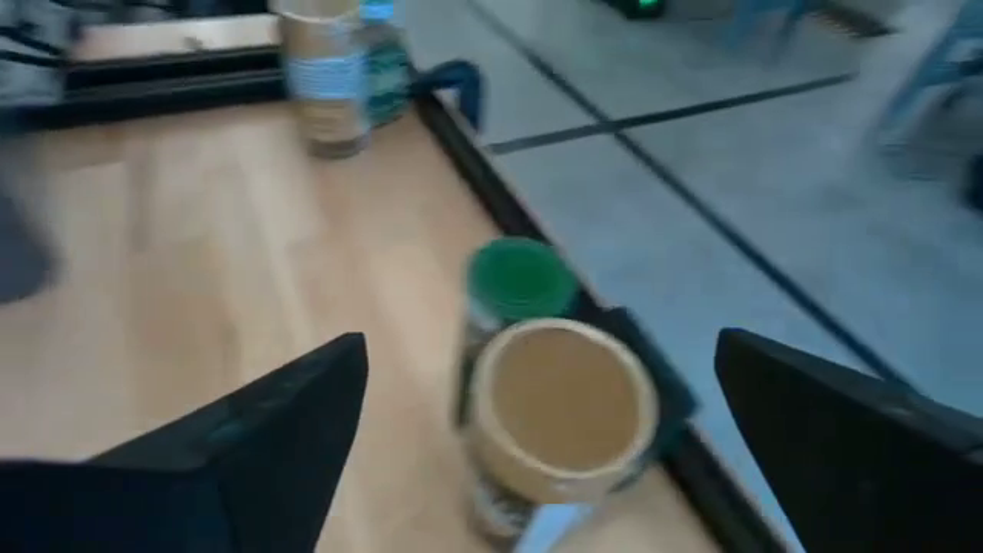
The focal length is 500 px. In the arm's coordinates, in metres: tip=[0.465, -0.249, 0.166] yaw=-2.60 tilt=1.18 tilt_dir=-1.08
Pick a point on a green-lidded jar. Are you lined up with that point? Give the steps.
Green-lidded jar: at (524, 286)
Where the gripper would land if lowered straight down: below the image
Offset right in the image ≈ 0.009 m
Offset up in the image ≈ 0.075 m
Image right, in the arm's axes = (cos(yaw), sin(yaw)) = (cos(-2.60), sin(-2.60)) = (-0.857, -0.516)
Image up, in the arm's axes = (-sin(yaw), cos(yaw)) = (0.516, -0.857)
Move = offset right × image right + offset up × image up = 0.009 × (-0.857, -0.516) + 0.075 × (0.516, -0.857) = (0.031, -0.069) m
Target = tip + move = (0.465, -0.249) + (0.031, -0.069) = (0.496, -0.318) m
Distance to move = √(0.031² + (-0.069)²) = 0.076 m
Lined up (within 0.02 m)? 0.076 ≥ 0.02, so no
